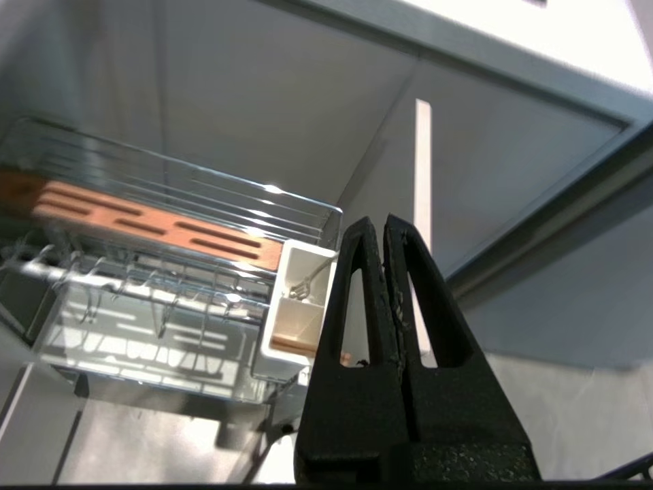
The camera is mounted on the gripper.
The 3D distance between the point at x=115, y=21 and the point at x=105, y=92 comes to 5.0 inches.
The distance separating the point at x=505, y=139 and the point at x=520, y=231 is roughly 9.6 inches.
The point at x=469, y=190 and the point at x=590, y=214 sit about 7.7 inches from each other.
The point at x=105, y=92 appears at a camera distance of 25.9 inches.
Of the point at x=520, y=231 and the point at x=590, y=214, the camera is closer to the point at x=590, y=214.
